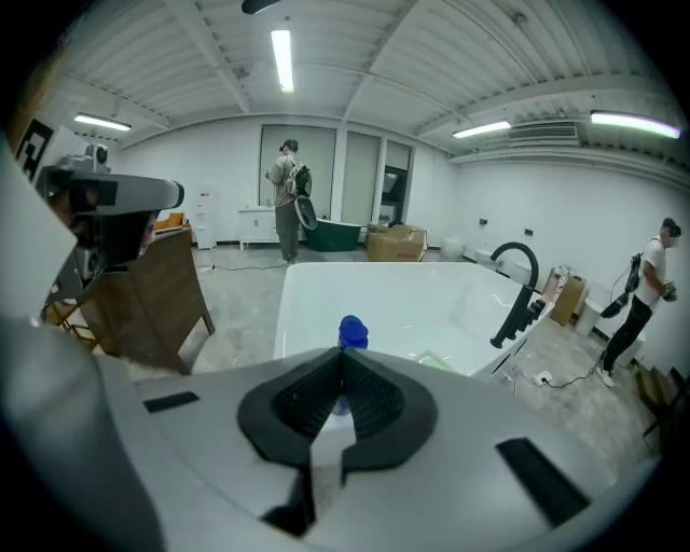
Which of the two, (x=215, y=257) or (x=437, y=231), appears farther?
(x=437, y=231)

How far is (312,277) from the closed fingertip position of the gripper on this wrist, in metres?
0.75

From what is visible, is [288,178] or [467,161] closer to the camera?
[288,178]

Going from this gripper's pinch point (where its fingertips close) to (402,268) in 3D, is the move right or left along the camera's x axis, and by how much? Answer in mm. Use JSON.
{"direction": "right", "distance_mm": 374}

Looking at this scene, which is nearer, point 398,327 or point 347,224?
point 398,327

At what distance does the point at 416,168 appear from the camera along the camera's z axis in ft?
10.93

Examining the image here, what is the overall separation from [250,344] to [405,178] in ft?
14.39

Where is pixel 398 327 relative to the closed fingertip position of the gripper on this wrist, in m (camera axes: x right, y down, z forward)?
(0.375, 0.336, 0.963)

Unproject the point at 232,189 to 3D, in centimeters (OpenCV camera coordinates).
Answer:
(-233.6, -170.1, 275.4)

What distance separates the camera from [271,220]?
275.0 cm

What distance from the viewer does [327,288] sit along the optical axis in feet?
2.90

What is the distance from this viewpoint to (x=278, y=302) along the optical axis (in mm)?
1461

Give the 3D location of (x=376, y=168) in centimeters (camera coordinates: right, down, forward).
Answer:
(72.2, -236.6, 334.7)

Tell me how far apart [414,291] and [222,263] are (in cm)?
263.5

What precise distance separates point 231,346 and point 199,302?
0.36 metres

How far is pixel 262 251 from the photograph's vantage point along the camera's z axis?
2.81 metres

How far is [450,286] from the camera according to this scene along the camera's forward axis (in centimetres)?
112.9

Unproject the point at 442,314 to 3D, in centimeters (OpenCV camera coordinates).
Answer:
(76.8, 33.9, 115.3)

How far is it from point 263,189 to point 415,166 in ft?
11.45

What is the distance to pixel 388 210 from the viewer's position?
391.2 centimetres

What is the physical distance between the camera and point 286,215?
1.96m

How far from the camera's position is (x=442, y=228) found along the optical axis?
12.974ft

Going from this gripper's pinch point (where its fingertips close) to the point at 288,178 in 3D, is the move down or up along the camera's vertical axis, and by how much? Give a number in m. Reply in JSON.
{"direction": "up", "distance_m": 1.177}

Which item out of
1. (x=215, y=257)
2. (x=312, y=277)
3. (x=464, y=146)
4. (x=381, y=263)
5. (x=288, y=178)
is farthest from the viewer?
(x=464, y=146)

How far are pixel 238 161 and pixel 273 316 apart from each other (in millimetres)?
3315

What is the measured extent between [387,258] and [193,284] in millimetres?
2338

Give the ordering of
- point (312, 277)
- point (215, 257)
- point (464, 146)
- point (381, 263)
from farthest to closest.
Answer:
point (464, 146) > point (215, 257) > point (381, 263) > point (312, 277)
